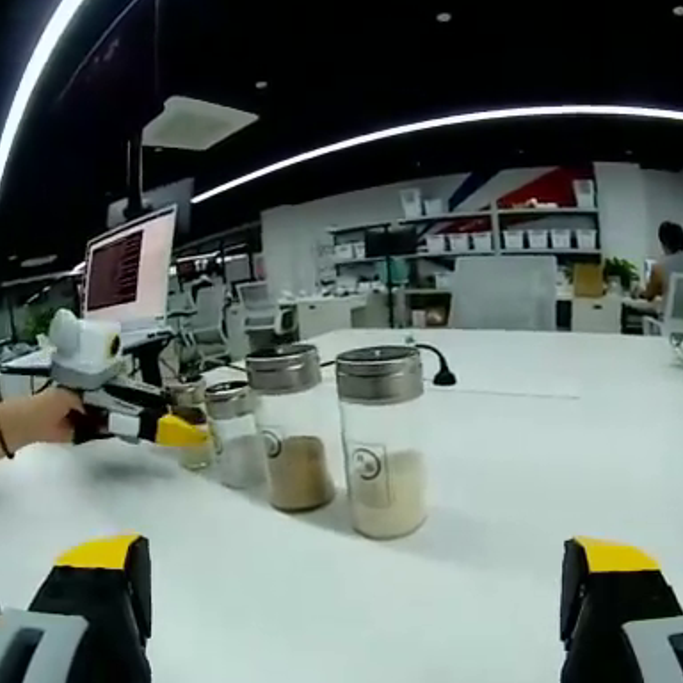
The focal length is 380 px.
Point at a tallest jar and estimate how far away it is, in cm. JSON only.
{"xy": [285, 370], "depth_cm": 25.0}
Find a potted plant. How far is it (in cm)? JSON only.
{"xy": [618, 269], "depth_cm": 242.5}
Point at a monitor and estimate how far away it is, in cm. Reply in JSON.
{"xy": [127, 258], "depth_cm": 66.2}
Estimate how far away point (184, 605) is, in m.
0.175
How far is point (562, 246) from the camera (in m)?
4.099
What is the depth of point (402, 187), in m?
5.103
